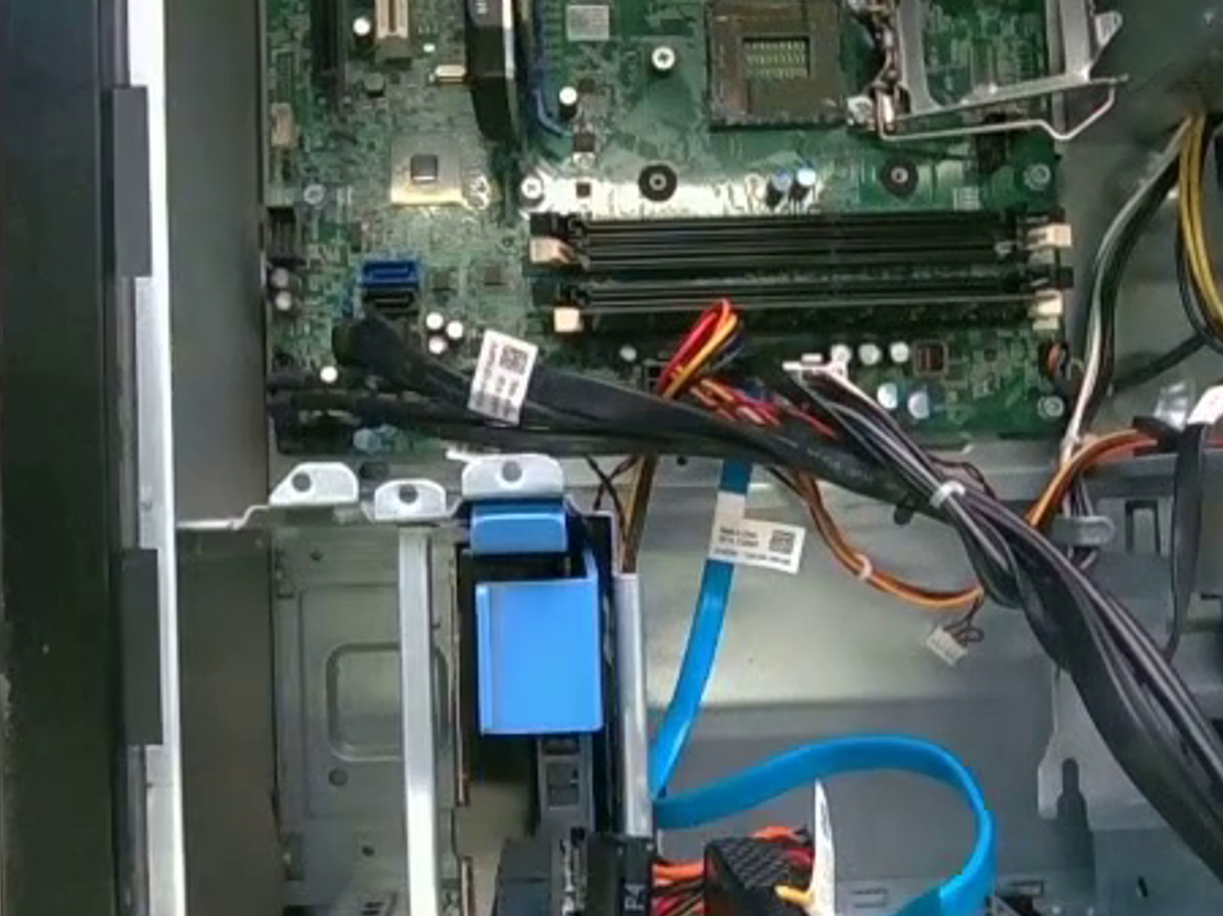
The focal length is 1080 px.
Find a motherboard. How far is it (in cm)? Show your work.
Pixel: (610, 69)
Edge pixels: (267, 123), (1055, 123)
Span in the image = 1055 - 267 = 788 px
True span ≈ 23.5 cm
Depth = focal length · true span / span in the image = 1080 · 23.5 / 788 = 32.2 cm
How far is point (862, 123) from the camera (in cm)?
33.2
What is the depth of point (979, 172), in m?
0.333
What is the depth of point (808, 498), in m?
0.296
